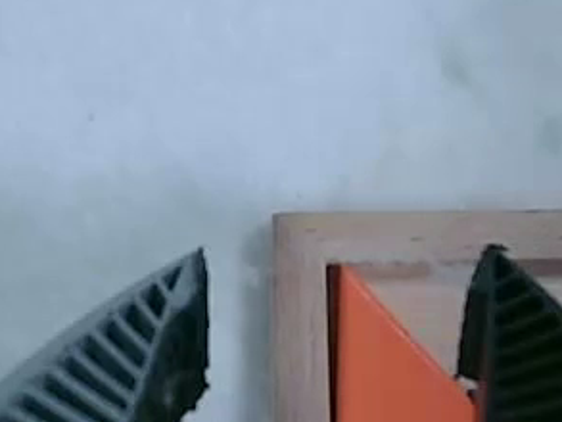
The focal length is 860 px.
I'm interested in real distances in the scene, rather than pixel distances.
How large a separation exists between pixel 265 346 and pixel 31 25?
8.1cm

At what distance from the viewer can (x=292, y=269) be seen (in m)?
0.165

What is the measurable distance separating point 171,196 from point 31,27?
0.046 meters

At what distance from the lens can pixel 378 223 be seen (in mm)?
168

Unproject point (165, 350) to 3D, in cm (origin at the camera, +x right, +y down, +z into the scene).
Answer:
(-1.4, 1.7, 10.8)

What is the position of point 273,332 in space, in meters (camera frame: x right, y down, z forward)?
(-0.001, 0.023, 0.165)

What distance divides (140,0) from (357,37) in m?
0.047

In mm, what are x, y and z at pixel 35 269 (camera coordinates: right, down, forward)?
(-47, 11, 168)

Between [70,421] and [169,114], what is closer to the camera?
[70,421]

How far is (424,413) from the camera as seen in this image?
0.160 m

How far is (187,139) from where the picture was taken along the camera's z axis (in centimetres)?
17.5

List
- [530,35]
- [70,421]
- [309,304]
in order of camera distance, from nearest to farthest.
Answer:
[70,421], [309,304], [530,35]

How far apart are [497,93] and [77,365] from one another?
11.4cm

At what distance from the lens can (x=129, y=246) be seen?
0.170 meters

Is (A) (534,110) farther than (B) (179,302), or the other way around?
(A) (534,110)

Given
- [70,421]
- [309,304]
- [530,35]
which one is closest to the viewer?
[70,421]

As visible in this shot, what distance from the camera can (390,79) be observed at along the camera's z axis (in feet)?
0.594

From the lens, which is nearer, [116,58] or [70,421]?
[70,421]

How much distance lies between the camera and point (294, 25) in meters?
0.181

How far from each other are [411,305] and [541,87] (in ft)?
0.181

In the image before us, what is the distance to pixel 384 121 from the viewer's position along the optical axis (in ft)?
0.588

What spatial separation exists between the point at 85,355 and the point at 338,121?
0.294 feet

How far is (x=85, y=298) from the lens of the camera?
6.60 inches
